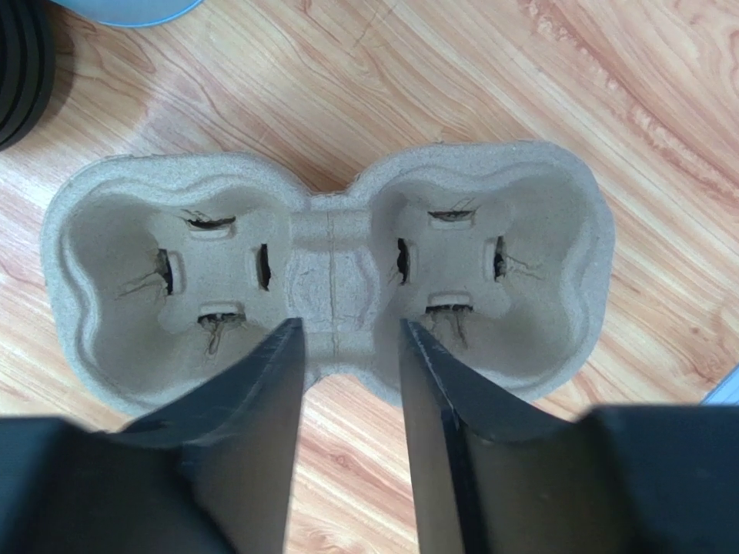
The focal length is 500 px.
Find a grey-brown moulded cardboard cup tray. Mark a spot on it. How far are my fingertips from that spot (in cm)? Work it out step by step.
Where the fingertips would meet: pixel (351, 332), depth: about 14.9 cm
Grey-brown moulded cardboard cup tray: pixel (196, 251), depth: about 22.7 cm
Ahead = object depth - fingertip depth = 22.7 - 14.9 = 7.8 cm
Right of the fingertips: about -7.1 cm
Down from the fingertips: about -2.8 cm
Distance = sqrt(ahead^2 + right^2 + down^2) = sqrt(7.8^2 + (-7.1)^2 + (-2.8)^2) = 10.9 cm
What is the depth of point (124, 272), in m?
0.208
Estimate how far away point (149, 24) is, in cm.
22.4
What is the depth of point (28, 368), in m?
0.269
